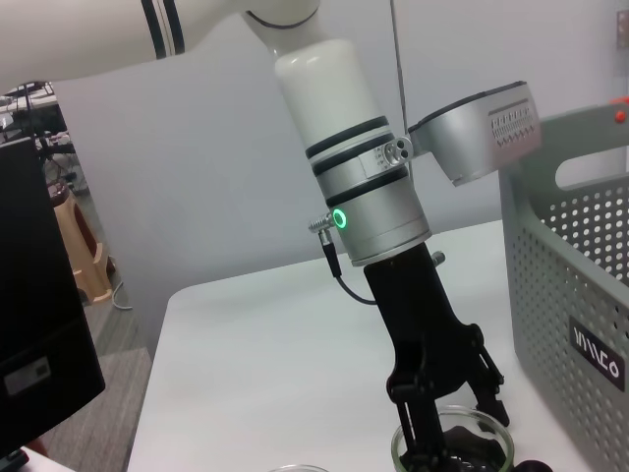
The depth of the teacup at column 455, row 450 is 39 centimeters.
Measured from the camera, pixel column 38, row 448 is 92 centimeters away.
Pixel column 96, row 123 lies at roughly 70 centimeters from the camera.
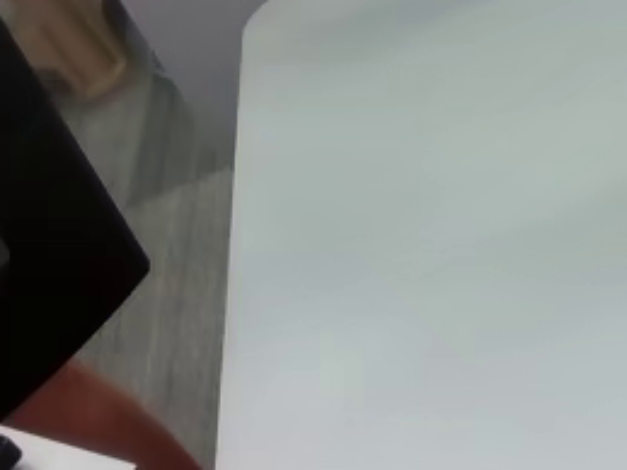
The depth of pixel column 461, row 357 is 46 centimeters.
Measured from the camera, pixel column 393, row 8 is 66 centimeters away.
Pixel column 352, row 313 lies at roughly 51 centimeters from the camera.
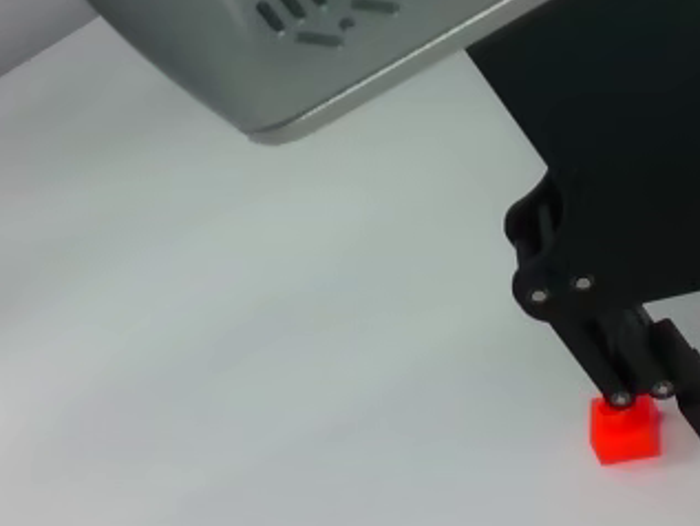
The depth of pixel column 314, row 365 is 43 centimeters.
Measured from the camera, the red block at column 626, row 429 is 34 centimeters away.
Pixel column 422, row 423 lies at roughly 39 centimeters from the camera.
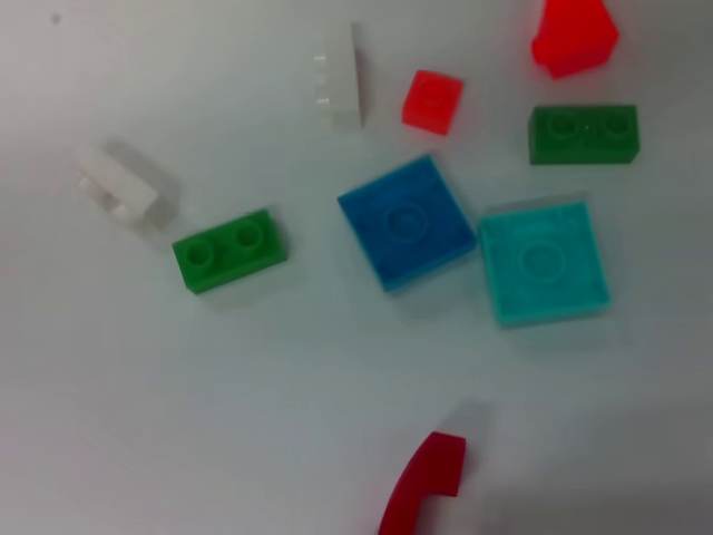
The depth of the blue block at column 406, row 221 is 21 centimeters.
Measured from the camera, pixel column 677, row 45 is 23 centimeters away.
Pixel column 17, row 104 lies at roughly 24 centimeters from the camera.
